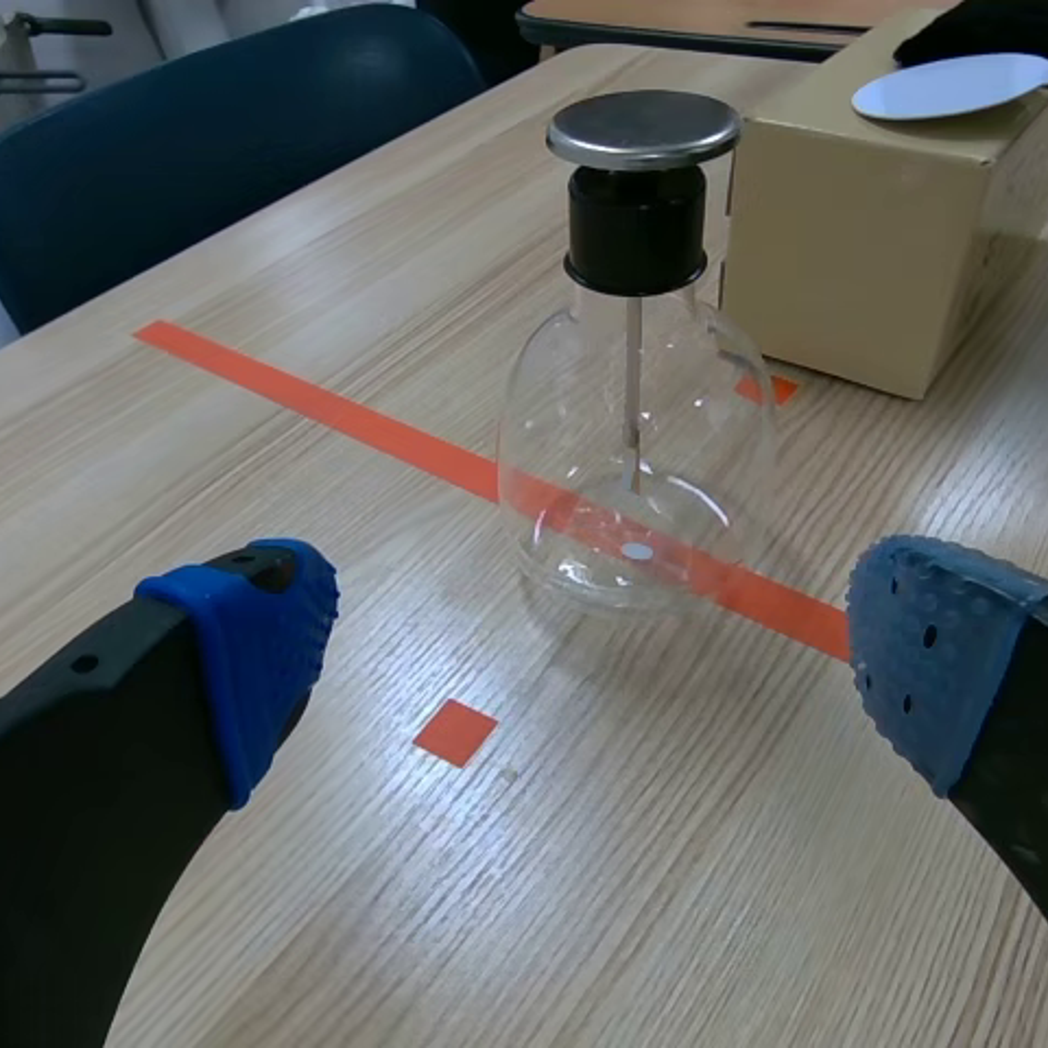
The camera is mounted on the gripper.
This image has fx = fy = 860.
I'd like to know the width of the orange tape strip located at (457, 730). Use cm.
1.8 cm
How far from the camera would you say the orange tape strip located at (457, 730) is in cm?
27.7 cm
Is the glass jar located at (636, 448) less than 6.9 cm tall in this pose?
no
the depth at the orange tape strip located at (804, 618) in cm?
29.3 cm
